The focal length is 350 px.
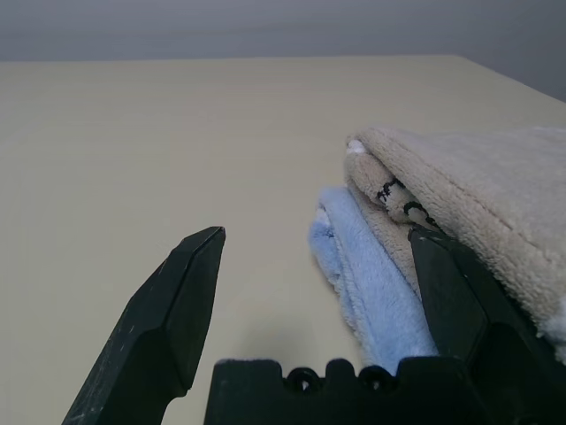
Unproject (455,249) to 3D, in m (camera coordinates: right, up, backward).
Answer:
(0.050, -0.010, -0.099)

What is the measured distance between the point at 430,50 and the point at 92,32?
0.742 m

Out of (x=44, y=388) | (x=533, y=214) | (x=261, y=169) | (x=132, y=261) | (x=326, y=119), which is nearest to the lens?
(x=533, y=214)

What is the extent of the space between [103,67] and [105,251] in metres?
0.703

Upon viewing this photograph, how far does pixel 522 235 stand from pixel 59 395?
0.605 ft

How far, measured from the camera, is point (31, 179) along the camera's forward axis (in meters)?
0.334

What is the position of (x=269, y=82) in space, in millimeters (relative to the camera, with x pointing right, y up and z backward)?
(-20, 246, -654)

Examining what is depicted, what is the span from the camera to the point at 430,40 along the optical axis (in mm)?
775

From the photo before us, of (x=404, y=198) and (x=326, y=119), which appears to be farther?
(x=326, y=119)

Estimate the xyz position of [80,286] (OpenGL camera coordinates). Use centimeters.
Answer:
(-12.0, -4.4, -20.6)

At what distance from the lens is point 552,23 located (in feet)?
2.528

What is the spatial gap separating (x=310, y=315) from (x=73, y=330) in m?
0.124

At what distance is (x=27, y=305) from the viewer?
0.193m

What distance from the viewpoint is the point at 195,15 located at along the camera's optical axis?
721mm

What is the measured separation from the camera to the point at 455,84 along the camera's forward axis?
0.645 m

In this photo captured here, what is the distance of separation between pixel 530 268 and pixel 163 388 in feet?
0.303

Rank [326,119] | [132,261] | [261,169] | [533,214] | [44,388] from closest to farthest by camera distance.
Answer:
[533,214]
[44,388]
[132,261]
[261,169]
[326,119]

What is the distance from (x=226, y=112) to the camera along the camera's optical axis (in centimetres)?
52.0

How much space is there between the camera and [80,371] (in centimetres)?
15.8

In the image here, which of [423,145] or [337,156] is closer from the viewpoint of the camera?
[423,145]

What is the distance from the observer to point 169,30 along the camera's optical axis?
73.1 centimetres

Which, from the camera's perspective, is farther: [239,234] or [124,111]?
[124,111]

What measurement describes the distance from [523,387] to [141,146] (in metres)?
0.415
